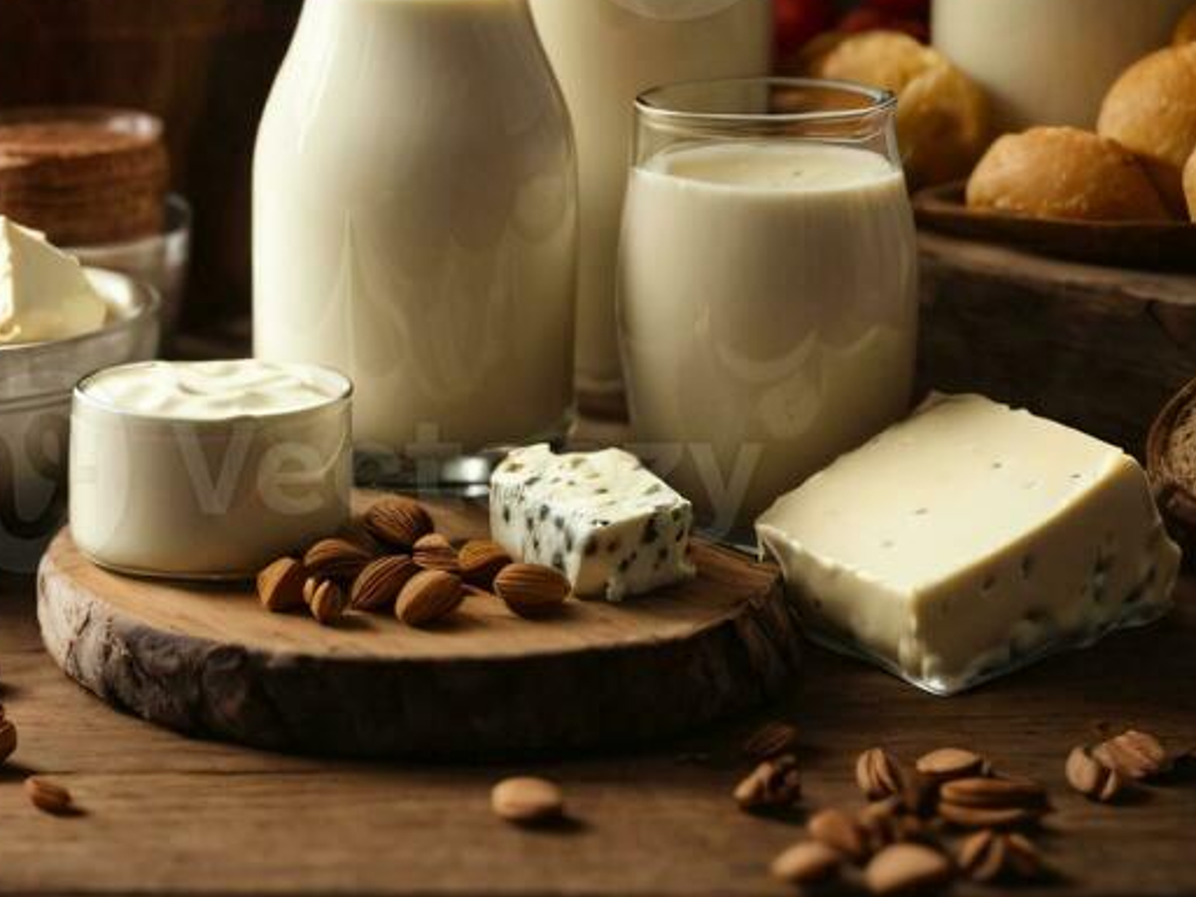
Teleop here, how wide is the small bowl of yogurt @ (208, 464) so I can set the jaws?
Answer:
about 74 millimeters
Next: overall length of the wooden tray @ (423, 669).
Answer:
about 188 millimeters
how far away is the wooden tray @ (423, 669) from the camera in this shot
Answer:
about 998 millimeters
